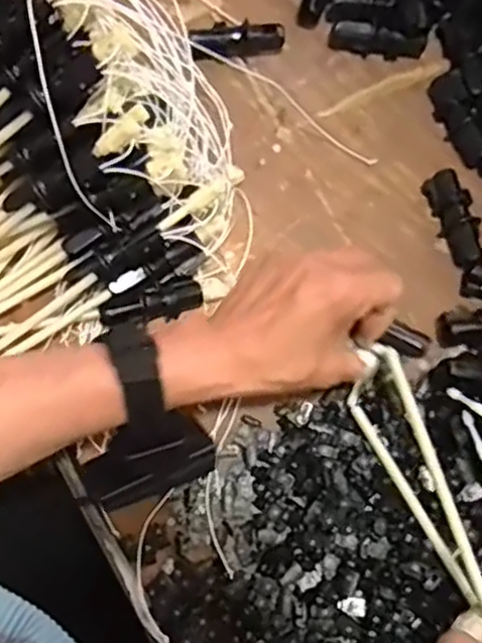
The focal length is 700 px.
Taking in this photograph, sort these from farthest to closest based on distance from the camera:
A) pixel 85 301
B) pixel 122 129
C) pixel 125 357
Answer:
pixel 85 301 → pixel 122 129 → pixel 125 357

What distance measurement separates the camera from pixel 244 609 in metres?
0.404

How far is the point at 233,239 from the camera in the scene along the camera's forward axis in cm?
48.0

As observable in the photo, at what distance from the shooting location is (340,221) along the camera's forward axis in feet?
1.607

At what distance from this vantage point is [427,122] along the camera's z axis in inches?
20.27

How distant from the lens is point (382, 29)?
1.647ft

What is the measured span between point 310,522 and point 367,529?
0.112 feet

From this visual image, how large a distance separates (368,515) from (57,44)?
32.7cm

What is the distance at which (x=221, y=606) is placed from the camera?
40.3 cm

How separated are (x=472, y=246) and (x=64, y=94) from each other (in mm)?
274

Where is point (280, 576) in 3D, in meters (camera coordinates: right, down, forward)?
(0.023, 0.154, 0.413)

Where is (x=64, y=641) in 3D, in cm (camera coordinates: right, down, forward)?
(-10.1, 18.2, 38.3)

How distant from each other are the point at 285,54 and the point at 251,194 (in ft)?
0.363

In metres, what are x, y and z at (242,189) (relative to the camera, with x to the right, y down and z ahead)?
(0.000, -0.089, 0.489)

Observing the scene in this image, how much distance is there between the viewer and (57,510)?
20.37 inches

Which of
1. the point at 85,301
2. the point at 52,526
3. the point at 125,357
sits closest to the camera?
the point at 125,357

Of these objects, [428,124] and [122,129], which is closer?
[122,129]

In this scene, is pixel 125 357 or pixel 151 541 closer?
pixel 125 357

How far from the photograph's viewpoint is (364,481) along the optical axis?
0.425 m

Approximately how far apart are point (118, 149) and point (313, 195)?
15.2 cm

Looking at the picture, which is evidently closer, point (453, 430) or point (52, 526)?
point (453, 430)

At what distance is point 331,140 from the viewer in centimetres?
50.7

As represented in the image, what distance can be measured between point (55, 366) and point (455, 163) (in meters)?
0.320
